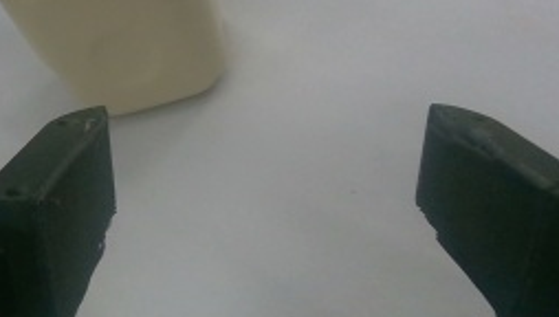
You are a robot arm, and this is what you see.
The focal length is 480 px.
* **the point at (177, 148) range from camera (centimeters):** 22.2
* **farther of the point at (461, 190) and the point at (20, 106):** point at (20, 106)
* **the point at (218, 141) observed depth (centimeters):** 22.1
* **farther from camera (the point at (465, 38) vs the point at (80, 278)):** point at (465, 38)
* **distance camera to the point at (49, 139) (centimeters):** 8.3
* **dist the point at (20, 106) to the point at (218, 141) (centimeters):** 12.6
* **Euclidean the point at (49, 139)–the point at (80, 278) (centimeters):** 2.5
* **distance between the point at (177, 148) and the point at (461, 190) (centimeters):** 15.4
